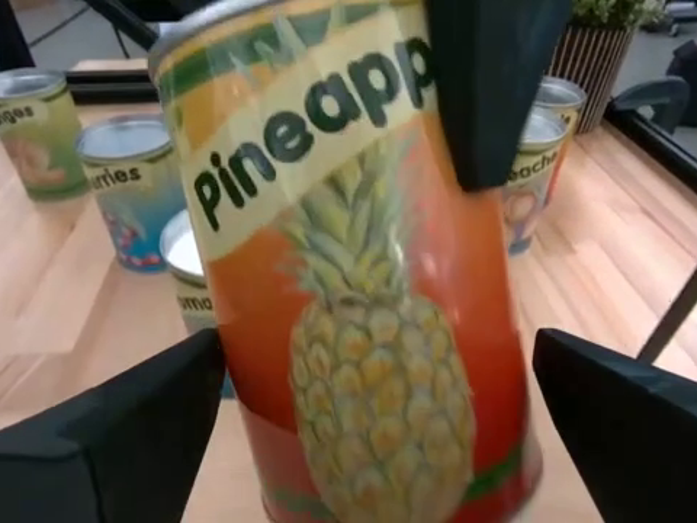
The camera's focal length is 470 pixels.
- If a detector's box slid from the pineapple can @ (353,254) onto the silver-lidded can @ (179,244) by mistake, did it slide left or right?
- left
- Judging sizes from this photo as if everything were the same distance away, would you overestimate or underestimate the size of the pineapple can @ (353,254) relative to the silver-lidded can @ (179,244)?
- overestimate
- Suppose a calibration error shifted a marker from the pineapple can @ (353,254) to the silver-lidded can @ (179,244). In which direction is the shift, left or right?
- left
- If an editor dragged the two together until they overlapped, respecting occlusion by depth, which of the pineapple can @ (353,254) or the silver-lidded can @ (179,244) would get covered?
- the silver-lidded can
